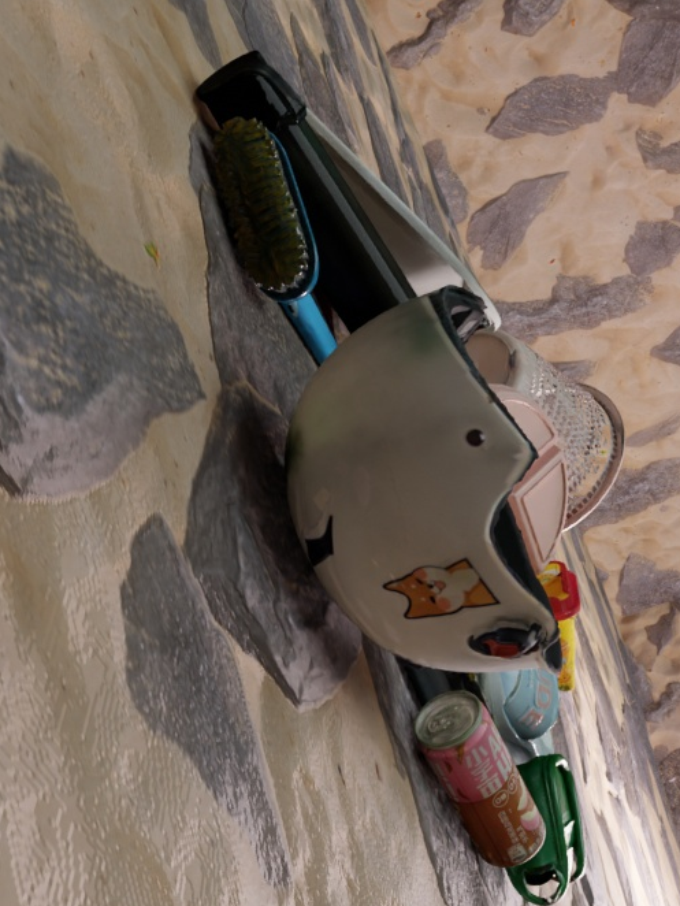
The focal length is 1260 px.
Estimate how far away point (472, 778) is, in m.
0.93
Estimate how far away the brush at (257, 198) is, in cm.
94.9
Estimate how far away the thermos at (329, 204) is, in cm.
102.1
